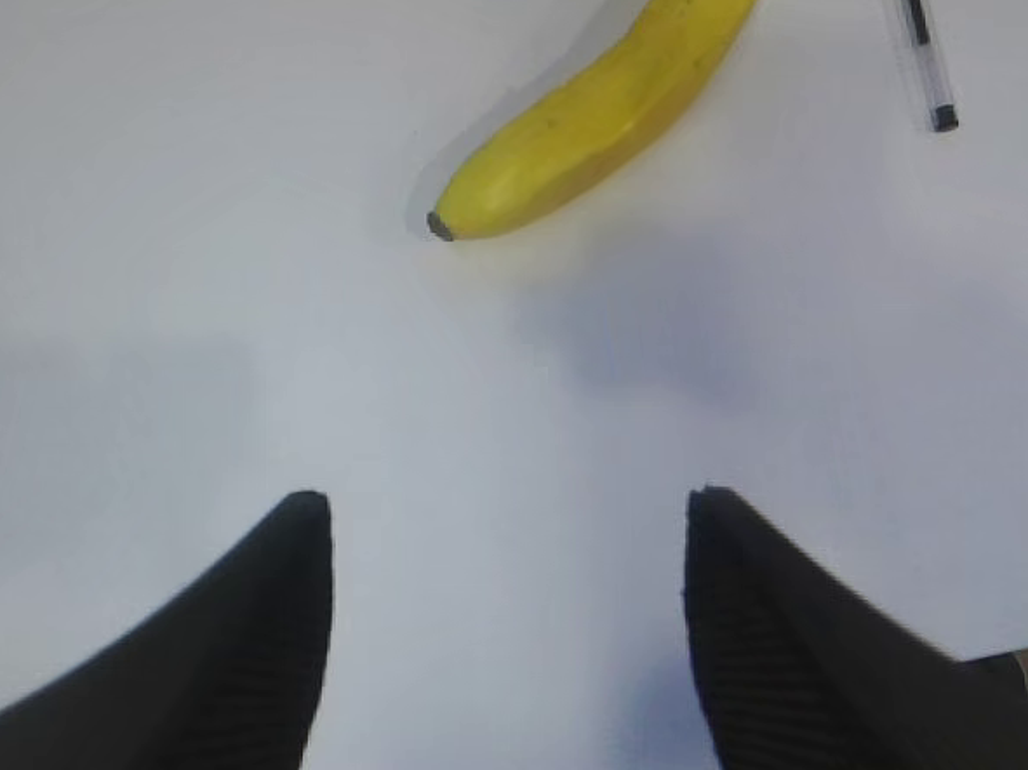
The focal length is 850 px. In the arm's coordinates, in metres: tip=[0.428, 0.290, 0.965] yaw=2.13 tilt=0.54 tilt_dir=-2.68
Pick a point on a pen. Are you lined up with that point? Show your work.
Pen: pixel (931, 65)
Going straight down, the gripper lands at: (471, 502)
Offset right in the picture ≈ 0.186 m
Offset up in the picture ≈ 0.176 m
Picture right, in the arm's axes = (cos(yaw), sin(yaw)) = (cos(2.13), sin(2.13)) = (-0.531, 0.848)
Picture up, in the arm's axes = (-sin(yaw), cos(yaw)) = (-0.848, -0.531)
Move = offset right * picture right + offset up * picture up = 0.186 * (-0.531, 0.848) + 0.176 * (-0.848, -0.531) = (-0.248, 0.064) m
New position = tip + move = (0.428, 0.290) + (-0.248, 0.064) = (0.180, 0.354) m
Length of the move = sqrt((-0.248)^2 + 0.064^2) = 0.256 m
Lined up (within 0.02 m)? 0.256 >= 0.02, so no
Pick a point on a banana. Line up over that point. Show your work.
Banana: pixel (599, 119)
Going straight down, the gripper lands at: (471, 502)
Offset right in the picture ≈ 0.042 m
Offset up in the picture ≈ 0.134 m
Picture right, in the arm's axes = (cos(yaw), sin(yaw)) = (cos(2.13), sin(2.13)) = (-0.531, 0.848)
Picture up, in the arm's axes = (-sin(yaw), cos(yaw)) = (-0.848, -0.531)
Move = offset right * picture right + offset up * picture up = 0.042 * (-0.531, 0.848) + 0.134 * (-0.848, -0.531) = (-0.136, -0.036) m
New position = tip + move = (0.428, 0.290) + (-0.136, -0.036) = (0.292, 0.254) m
Length of the move = sqrt((-0.136)^2 + (-0.036)^2) = 0.141 m
Lined up before moving (within 0.02 m)? 0.141 >= 0.02, so no
